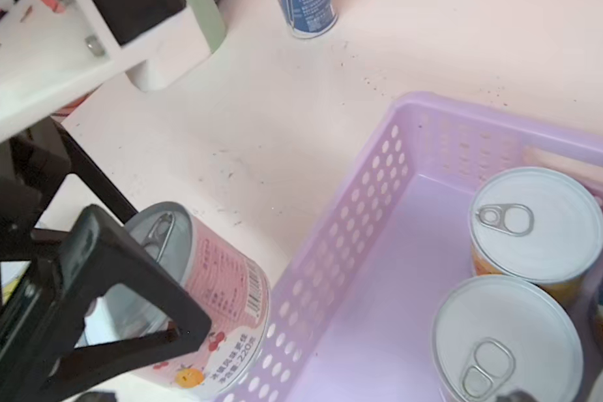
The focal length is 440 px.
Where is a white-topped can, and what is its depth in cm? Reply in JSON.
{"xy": [536, 216], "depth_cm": 27.6}
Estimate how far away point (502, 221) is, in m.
0.281
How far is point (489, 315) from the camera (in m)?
0.252
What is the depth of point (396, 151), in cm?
34.8
